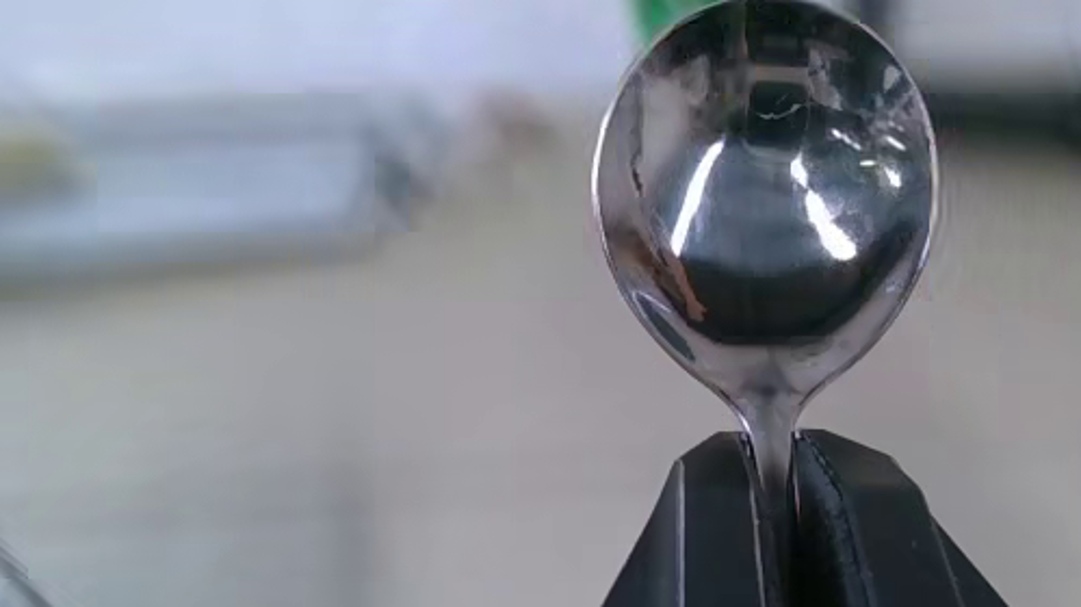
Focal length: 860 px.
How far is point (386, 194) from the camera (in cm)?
50.4
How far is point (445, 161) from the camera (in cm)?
53.9
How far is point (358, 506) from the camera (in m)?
0.299
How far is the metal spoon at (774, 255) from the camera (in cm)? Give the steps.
True size ≈ 4.2 cm
Edges: (594, 160), (890, 317)
Size in pixels = √((890 − 594)² + (317 − 160)²) = 335 px
Distance = focal length × true size / size in pixels = 860 × 4.2 / 335 = 10.8 cm
